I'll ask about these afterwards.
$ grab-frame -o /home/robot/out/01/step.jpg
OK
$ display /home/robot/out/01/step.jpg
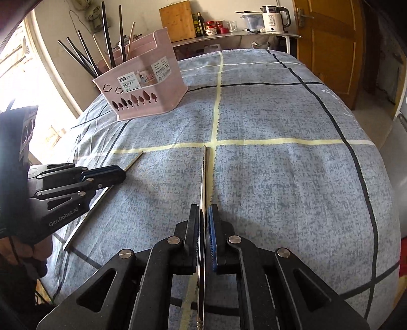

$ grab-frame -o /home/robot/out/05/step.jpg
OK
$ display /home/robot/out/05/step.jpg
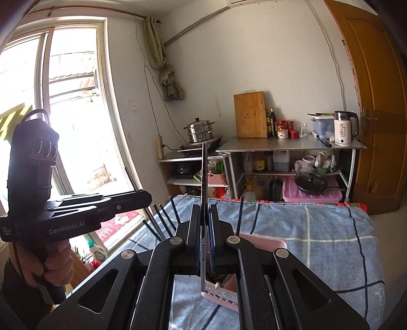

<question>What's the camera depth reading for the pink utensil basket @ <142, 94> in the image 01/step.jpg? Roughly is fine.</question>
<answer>Somewhere near 0.23 m.</answer>
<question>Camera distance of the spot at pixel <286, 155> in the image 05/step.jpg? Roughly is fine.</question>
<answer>Roughly 1.26 m.</answer>
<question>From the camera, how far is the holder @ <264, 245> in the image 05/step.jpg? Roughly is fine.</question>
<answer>Somewhere near 0.22 m.</answer>
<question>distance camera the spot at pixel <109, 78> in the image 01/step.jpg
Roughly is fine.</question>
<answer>Maybe 0.20 m.</answer>
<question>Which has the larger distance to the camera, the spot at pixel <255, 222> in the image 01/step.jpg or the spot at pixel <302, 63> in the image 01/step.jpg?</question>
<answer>The spot at pixel <302, 63> in the image 01/step.jpg is farther.</answer>
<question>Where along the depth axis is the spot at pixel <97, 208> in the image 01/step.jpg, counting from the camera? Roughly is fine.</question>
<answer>About 0.16 m.</answer>
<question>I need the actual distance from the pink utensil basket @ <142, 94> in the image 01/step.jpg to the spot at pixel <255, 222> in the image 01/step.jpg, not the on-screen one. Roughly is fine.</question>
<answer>Approximately 0.25 m.</answer>
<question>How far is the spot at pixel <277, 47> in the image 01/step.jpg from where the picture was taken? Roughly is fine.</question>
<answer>Maybe 0.99 m.</answer>
